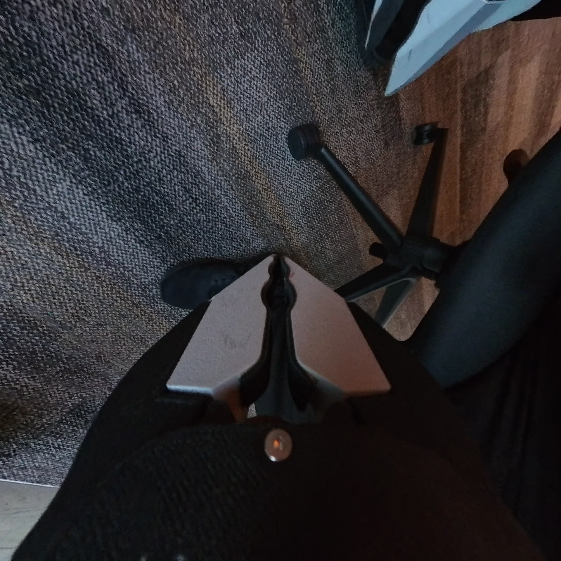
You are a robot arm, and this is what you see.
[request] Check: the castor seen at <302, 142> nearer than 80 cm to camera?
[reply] Yes
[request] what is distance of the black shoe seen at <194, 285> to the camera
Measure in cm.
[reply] 46.3 cm
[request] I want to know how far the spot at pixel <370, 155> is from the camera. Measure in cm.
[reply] 62.5 cm
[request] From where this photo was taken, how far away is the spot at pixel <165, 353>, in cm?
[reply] 7.4 cm
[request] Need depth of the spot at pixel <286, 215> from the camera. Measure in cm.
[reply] 57.1 cm
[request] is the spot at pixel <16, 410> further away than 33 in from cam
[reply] No
